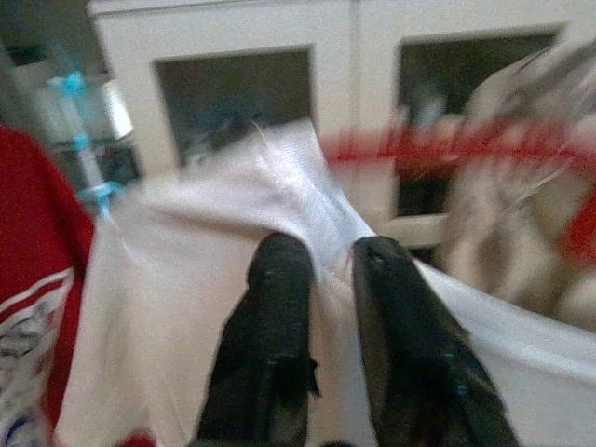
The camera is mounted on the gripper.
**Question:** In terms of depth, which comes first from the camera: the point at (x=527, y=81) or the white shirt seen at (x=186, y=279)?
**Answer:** white shirt seen at (x=186, y=279)

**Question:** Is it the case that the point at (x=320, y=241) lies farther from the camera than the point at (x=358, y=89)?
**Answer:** no

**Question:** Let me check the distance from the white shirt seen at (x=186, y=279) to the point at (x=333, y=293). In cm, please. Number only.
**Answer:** 5.3

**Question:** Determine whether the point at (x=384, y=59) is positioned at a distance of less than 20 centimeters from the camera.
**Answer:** no

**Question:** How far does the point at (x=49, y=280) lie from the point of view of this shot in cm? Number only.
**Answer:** 37.2

